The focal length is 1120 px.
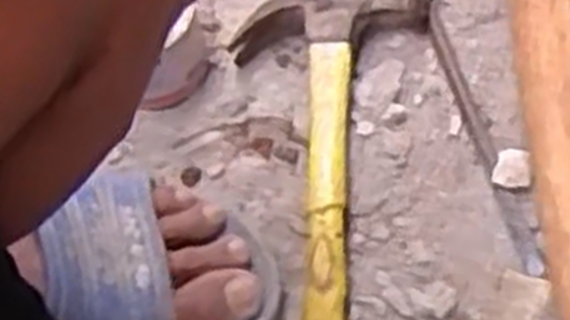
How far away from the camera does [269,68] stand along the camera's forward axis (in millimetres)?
684

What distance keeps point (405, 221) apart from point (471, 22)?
13.4cm

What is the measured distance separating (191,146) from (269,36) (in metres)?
0.087

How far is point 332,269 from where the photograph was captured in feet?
1.965

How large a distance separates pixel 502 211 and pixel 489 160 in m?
0.036

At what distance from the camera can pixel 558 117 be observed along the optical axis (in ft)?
1.821

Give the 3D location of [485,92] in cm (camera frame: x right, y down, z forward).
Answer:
(11.5, -3.9, 64.0)

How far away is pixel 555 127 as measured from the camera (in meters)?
0.554

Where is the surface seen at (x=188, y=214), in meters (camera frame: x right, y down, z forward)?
(-0.053, 0.030, 0.620)

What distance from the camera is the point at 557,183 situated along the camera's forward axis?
54.4cm

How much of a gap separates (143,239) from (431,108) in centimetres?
18.0

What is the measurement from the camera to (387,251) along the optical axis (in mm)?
615

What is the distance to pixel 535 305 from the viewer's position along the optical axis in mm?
570

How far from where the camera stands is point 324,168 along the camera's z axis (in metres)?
0.622

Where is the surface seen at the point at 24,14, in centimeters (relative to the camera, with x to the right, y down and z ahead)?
(-6.1, -3.4, 26.6)

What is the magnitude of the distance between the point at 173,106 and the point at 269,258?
11.6 centimetres

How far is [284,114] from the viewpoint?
664 mm
